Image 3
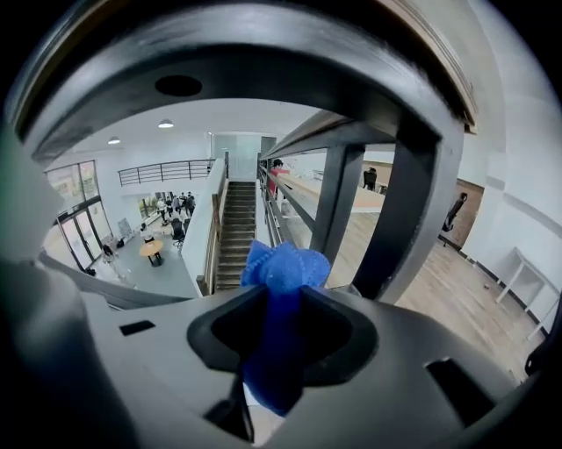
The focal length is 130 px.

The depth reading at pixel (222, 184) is 4.85 m.
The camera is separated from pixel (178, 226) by 5.22 m.
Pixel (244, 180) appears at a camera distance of 5.75 m.
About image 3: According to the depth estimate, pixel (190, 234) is 2.43 m from the camera.
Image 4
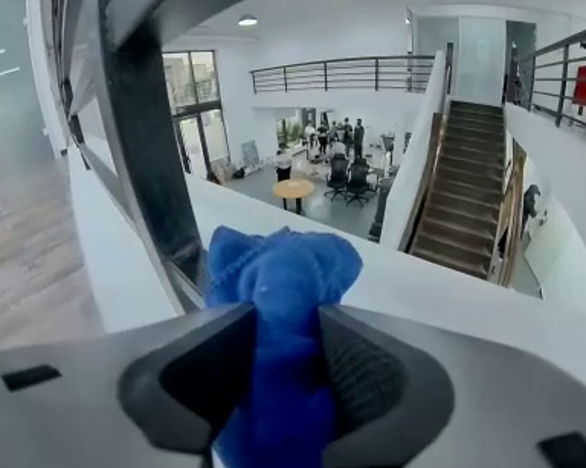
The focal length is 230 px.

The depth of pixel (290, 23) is 5.23 m.
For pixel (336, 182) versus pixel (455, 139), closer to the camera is pixel (455, 139).
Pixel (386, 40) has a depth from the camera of 4.33 m.
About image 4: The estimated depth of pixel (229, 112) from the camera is 7.04 m.
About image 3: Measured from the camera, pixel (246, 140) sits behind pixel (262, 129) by 1.60 m.
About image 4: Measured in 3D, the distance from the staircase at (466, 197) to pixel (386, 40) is 4.43 m.
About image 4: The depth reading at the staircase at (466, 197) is 3.32 m.
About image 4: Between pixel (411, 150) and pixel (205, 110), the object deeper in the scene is pixel (205, 110).
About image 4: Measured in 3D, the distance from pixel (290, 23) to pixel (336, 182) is 5.20 m.
